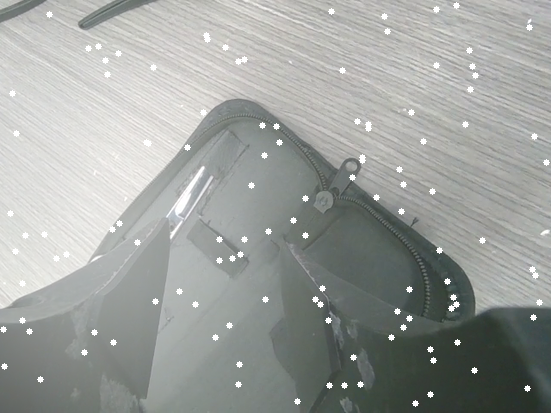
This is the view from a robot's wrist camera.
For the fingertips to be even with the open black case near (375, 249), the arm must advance 3.2 cm.
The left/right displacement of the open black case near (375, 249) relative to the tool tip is 8.6 cm right.
